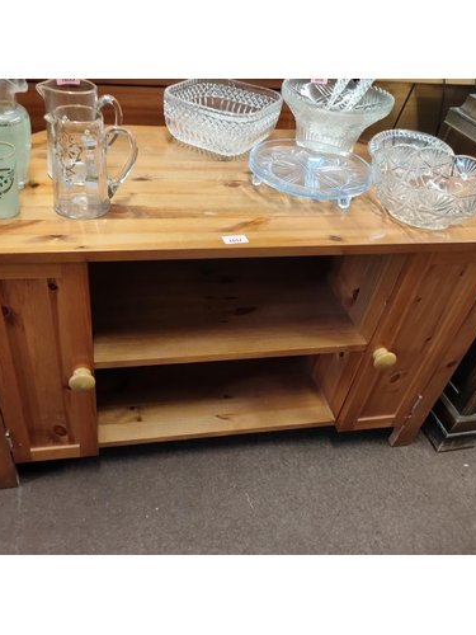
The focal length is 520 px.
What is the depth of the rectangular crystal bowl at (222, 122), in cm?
109.3
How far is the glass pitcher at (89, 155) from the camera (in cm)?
88.1
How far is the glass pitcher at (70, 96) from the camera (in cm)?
100.2
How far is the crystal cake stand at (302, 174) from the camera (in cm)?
106.7
